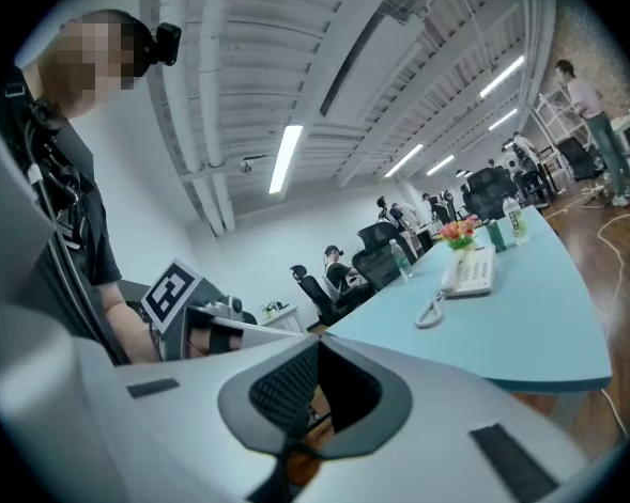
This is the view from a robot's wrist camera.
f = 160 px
> Compute the depth of the spot at pixel [220, 329] in camera coordinates. No need to be exact.
The image puts the spot at pixel [220, 329] at a depth of 0.1 meters.
> which is deeper the spot at pixel [362, 169] or the spot at pixel [217, 266]
From the camera's viewpoint, the farther of the spot at pixel [362, 169] and the spot at pixel [217, 266] is the spot at pixel [362, 169].
> Where in the image do you see the phone, and how far from the camera (in meters)?
[469, 273], 0.4 meters
